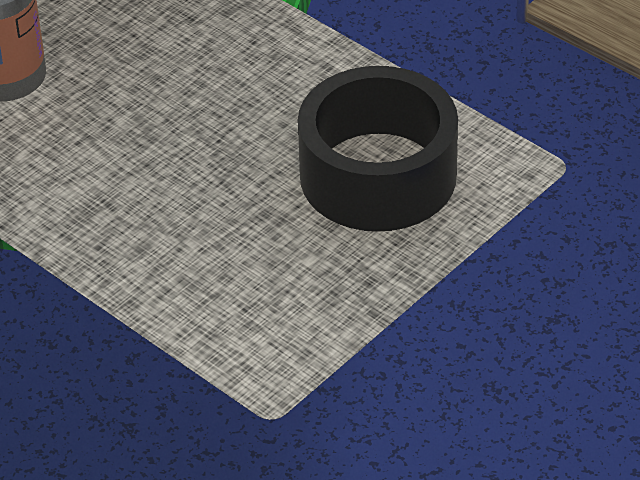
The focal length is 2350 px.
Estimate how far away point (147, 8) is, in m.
1.583
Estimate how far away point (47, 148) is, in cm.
149.0
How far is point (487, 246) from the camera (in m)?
2.726
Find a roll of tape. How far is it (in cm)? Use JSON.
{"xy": [378, 112], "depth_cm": 147.9}
